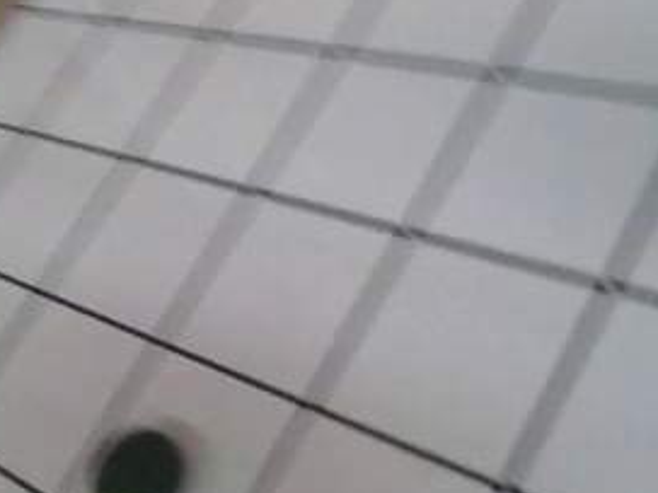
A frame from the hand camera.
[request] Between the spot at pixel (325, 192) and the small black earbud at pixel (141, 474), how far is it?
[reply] Approximately 178 mm.
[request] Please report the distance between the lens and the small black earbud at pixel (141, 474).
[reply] Approximately 437 mm.
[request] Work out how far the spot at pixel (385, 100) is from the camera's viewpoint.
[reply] Approximately 535 mm.
